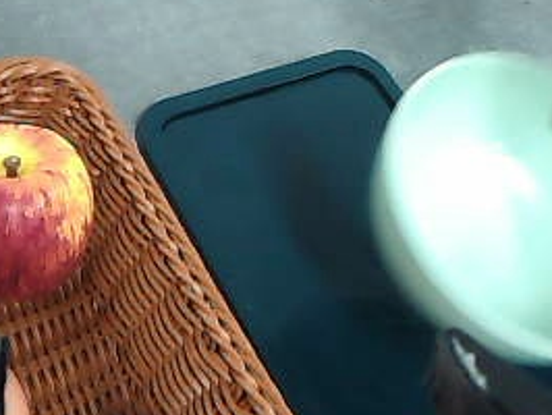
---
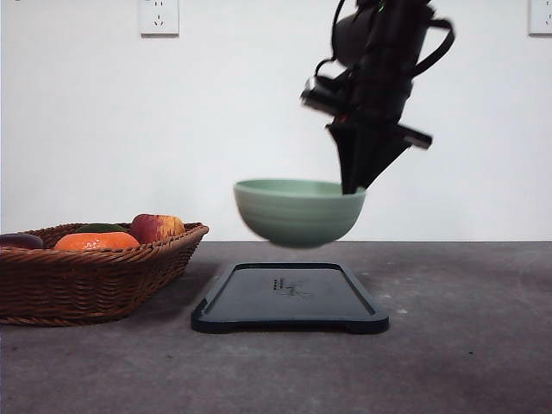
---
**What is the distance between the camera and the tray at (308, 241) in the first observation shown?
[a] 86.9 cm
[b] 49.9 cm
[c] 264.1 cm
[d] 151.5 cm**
[b]

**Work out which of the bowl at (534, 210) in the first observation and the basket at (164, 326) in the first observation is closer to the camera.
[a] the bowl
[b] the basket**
[b]

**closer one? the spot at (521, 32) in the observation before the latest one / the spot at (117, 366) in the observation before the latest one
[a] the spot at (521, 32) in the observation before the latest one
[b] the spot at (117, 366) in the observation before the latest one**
[b]

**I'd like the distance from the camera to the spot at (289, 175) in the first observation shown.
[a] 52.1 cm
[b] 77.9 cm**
[a]

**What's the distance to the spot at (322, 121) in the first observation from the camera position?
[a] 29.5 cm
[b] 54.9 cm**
[b]

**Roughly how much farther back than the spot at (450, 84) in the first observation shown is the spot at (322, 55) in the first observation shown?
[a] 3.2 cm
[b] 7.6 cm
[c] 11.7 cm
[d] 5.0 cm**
[c]

